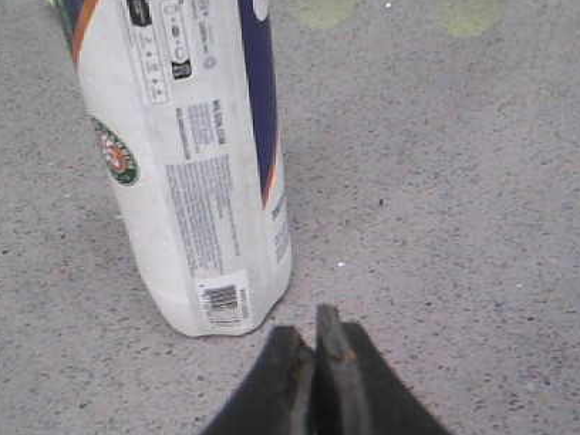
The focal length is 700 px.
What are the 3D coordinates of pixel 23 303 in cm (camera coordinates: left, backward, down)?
(14.4, -38.3, 4.6)

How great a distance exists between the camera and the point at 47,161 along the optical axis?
1.545 ft

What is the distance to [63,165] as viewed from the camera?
1.531 ft

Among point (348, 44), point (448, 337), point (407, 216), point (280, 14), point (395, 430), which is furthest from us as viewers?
point (280, 14)

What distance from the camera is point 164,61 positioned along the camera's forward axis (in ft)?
0.742

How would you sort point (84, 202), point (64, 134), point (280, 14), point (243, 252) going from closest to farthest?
point (243, 252) → point (84, 202) → point (64, 134) → point (280, 14)

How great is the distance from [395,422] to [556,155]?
1.192 feet

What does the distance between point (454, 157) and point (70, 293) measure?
236 millimetres

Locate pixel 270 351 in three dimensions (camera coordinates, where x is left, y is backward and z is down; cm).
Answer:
(0.3, -10.9, 2.1)

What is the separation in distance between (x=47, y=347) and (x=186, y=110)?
179 millimetres

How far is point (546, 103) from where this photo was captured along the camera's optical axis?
1.469 feet

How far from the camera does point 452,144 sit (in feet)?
1.413

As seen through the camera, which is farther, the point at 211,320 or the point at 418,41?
the point at 418,41

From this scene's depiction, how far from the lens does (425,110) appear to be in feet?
1.503

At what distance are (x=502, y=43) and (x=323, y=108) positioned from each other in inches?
5.70

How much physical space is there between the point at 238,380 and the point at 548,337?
147 mm

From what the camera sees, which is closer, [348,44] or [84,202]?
[84,202]

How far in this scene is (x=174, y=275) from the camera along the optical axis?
11.93 inches

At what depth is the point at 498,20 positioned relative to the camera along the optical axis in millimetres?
526

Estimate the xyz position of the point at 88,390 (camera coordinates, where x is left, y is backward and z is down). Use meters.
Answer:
(0.096, -0.337, 0.082)

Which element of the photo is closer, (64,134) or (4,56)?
(64,134)

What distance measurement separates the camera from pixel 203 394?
327mm

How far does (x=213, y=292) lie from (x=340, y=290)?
0.247 ft
